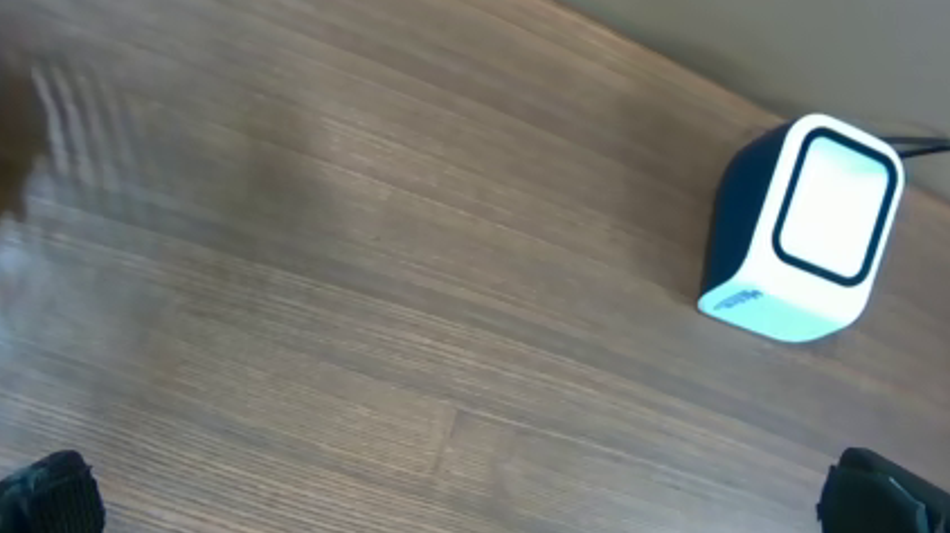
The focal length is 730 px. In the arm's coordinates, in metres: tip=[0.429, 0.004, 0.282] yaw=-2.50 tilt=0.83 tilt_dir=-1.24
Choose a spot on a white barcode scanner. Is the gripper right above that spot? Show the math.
White barcode scanner: pixel (811, 187)
Spot straight below the gripper: (273, 478)
Error right in the picture ≈ 0.285 m
Error up in the picture ≈ 0.165 m
Picture right, in the arm's axes = (cos(yaw), sin(yaw)) = (cos(-2.50), sin(-2.50)) = (-0.801, -0.598)
Picture up, in the arm's axes = (-sin(yaw), cos(yaw)) = (0.598, -0.801)
Move = error right × picture right + error up × picture up = 0.285 × (-0.801, -0.598) + 0.165 × (0.598, -0.801) = (-0.130, -0.303) m
Target = tip + move = (0.429, 0.004) + (-0.130, -0.303) = (0.299, -0.299) m
Length of the move = √((-0.130)² + (-0.303)²) = 0.330 m
Lined up (within 0.02 m)? 0.330 ≥ 0.02, so no
